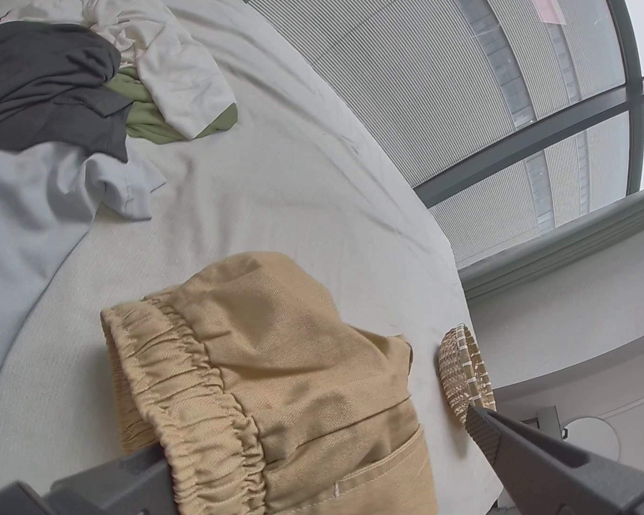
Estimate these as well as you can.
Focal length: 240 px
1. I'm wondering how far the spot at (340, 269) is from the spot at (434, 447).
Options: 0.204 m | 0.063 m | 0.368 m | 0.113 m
0.368 m
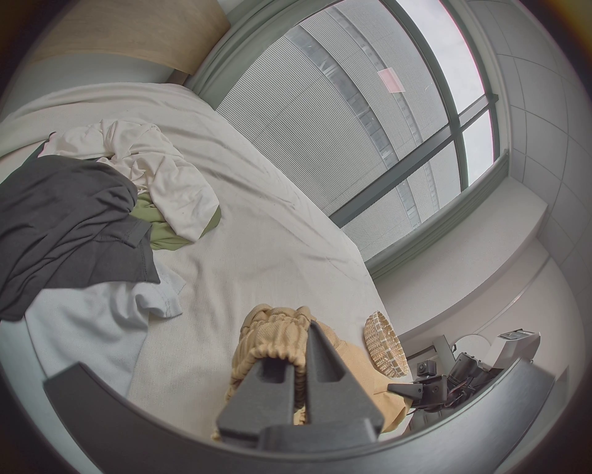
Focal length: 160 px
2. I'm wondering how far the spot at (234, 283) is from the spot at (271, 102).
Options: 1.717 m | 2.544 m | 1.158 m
1.158 m
